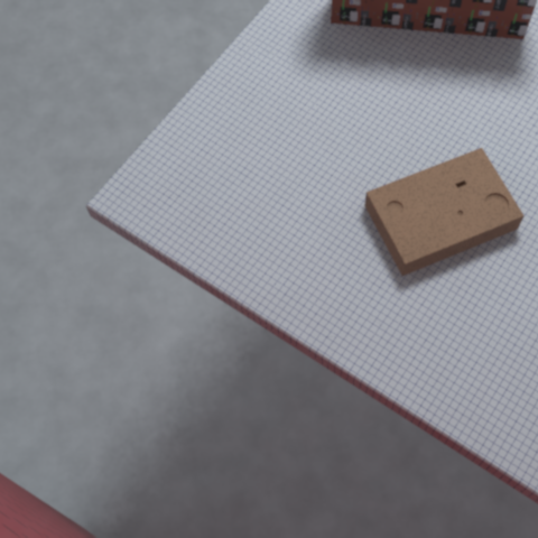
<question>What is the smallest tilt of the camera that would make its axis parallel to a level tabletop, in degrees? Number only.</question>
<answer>65</answer>
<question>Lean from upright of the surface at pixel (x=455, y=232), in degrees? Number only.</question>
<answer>90</answer>
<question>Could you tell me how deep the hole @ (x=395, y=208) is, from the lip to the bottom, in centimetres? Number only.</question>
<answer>0.3</answer>
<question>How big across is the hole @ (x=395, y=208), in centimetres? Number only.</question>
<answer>1.9</answer>
